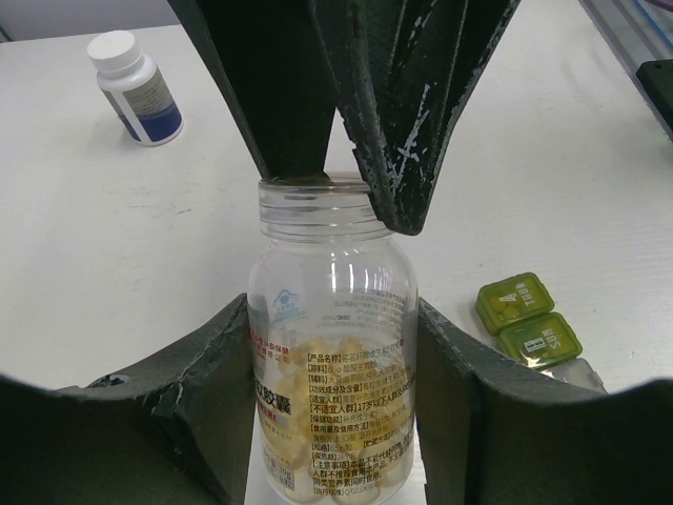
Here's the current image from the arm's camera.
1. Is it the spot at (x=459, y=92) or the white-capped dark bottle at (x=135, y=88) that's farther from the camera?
the white-capped dark bottle at (x=135, y=88)
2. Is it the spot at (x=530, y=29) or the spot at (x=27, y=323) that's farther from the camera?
the spot at (x=530, y=29)
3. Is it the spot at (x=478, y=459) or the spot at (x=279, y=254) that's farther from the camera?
the spot at (x=279, y=254)
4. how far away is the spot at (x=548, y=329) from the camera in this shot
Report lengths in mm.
243mm
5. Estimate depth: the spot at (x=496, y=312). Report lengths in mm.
251mm
